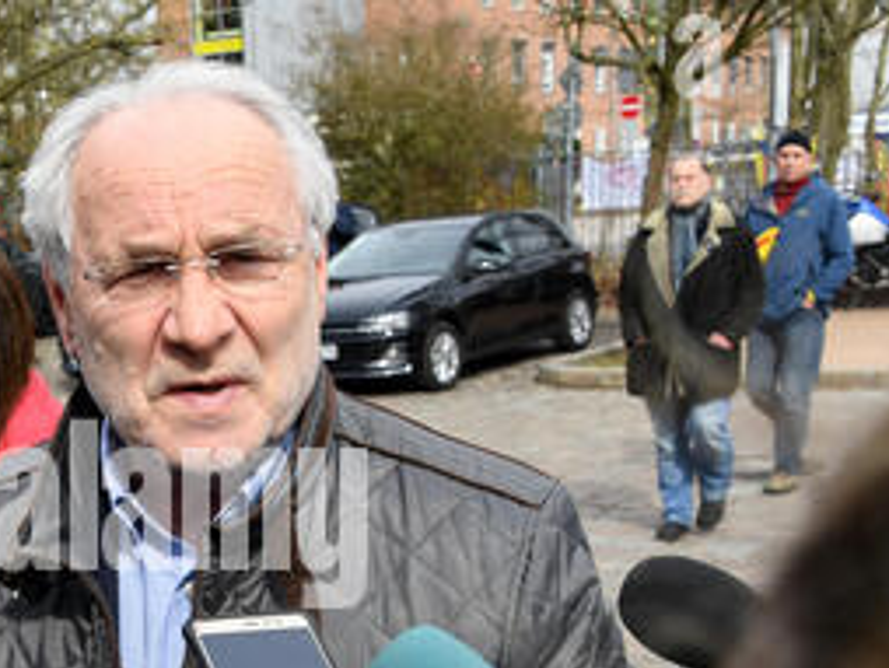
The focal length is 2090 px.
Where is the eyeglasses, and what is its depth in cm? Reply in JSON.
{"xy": [218, 267], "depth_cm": 130.3}
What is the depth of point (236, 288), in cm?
130.4
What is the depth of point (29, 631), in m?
1.27
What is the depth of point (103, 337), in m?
1.31
